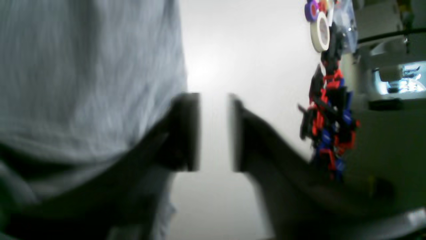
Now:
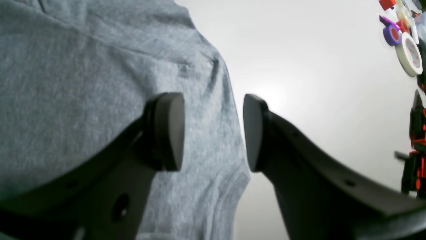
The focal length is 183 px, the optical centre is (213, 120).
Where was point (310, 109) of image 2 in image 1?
[249, 48]
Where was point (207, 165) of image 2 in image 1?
[150, 67]
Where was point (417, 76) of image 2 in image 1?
[322, 52]
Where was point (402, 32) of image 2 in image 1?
[319, 11]
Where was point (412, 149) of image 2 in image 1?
[310, 105]
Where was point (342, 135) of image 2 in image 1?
[269, 80]
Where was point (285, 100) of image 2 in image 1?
[231, 31]
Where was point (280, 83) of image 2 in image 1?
[229, 13]
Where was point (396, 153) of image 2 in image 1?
[298, 105]
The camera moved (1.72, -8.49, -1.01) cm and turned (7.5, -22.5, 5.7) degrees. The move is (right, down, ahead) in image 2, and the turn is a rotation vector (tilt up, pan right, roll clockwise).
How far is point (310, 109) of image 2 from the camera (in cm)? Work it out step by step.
Match in image 1: (249, 48)
Lens distortion: small
Without the rotation = (249, 48) rotated by (-7.5, 22.5, -5.7) degrees = (323, 58)
Disparity in y = 58 − 109 = -51 px
Pixels from centre = 58 − 120 = -62 px
Depth = (focal length × move down − pixels from centre × move ahead) / disparity = (183 × (-8.49) − (-62) × (-1.01)) / (-51) = (-1553.67 − 62.62) / (-51) = -1616.29 / (-51) = 31.7 cm
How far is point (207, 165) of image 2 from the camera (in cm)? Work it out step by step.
Match in image 1: (150, 67)
Lens distortion: small
Without the rotation = (150, 67) rotated by (-7.5, 22.5, -5.7) degrees = (221, 97)
Disparity in y = 97 − 165 = -68 px
Pixels from centre = 97 − 120 = -23 px
Depth = (focal length × move down − pixels from centre × move ahead) / disparity = (183 × (-8.49) − (-23) × (-1.01)) / (-68) = (-1553.67 − 23.23) / (-68) = -1576.9 / (-68) = 23.2 cm
